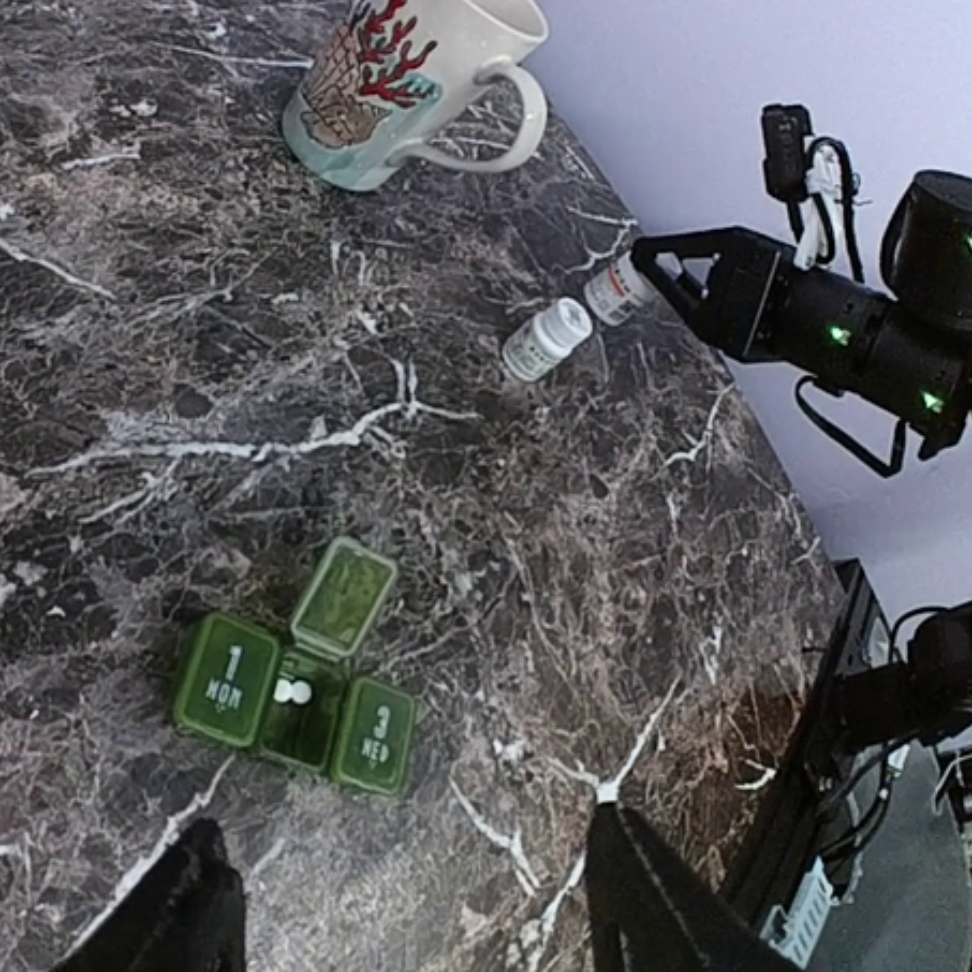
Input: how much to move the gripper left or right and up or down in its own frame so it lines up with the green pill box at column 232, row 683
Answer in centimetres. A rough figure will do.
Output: left by 6 cm, down by 7 cm
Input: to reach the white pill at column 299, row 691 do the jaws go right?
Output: nope
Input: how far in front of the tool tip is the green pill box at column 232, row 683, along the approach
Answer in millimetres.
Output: approx. 114 mm
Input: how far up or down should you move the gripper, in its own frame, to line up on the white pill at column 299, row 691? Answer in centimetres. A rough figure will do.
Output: down by 10 cm
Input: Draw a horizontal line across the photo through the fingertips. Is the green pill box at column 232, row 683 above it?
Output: yep
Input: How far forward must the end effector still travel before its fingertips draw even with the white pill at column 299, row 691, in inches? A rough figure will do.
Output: approx. 6 in
